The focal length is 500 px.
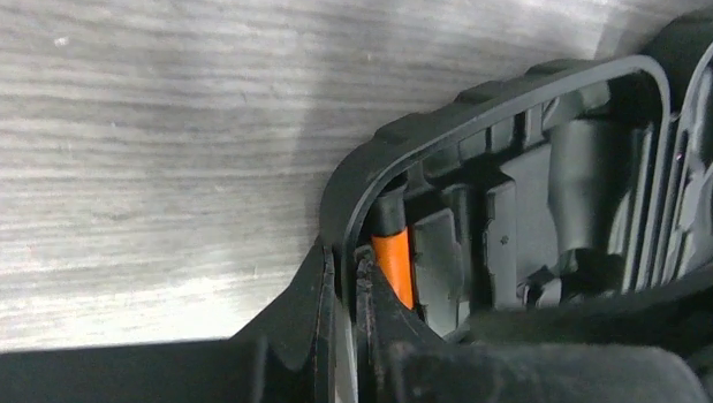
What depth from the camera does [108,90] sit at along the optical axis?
4.81 inches

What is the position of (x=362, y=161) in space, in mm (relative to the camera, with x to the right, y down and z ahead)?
(2, -12, 145)

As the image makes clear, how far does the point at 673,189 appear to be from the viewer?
0.220 m

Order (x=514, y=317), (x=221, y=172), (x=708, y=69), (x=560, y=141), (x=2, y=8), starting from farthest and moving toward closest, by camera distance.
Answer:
(x=708, y=69) > (x=560, y=141) > (x=514, y=317) > (x=221, y=172) > (x=2, y=8)

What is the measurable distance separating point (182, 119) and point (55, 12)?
0.037m

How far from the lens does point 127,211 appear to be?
0.135 meters

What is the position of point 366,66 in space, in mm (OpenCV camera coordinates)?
(3, -42, 154)

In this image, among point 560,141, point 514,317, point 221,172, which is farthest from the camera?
point 560,141

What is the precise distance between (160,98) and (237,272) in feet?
0.193

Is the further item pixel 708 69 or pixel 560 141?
pixel 708 69

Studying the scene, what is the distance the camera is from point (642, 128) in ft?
0.619

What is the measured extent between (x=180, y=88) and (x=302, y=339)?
0.261ft

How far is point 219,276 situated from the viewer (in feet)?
0.510

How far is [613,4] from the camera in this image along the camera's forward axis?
0.198m

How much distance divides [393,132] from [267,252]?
0.182ft

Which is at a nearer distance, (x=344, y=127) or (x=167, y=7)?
(x=167, y=7)

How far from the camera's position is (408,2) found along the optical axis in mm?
153

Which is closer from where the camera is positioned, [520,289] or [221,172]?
[221,172]

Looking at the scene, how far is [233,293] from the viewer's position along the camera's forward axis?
16.0 centimetres

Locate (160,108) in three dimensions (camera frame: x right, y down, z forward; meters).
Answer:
(-0.051, -0.024, 0.129)

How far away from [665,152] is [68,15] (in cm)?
21.4

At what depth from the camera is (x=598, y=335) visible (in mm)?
140

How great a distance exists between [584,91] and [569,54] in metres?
0.019
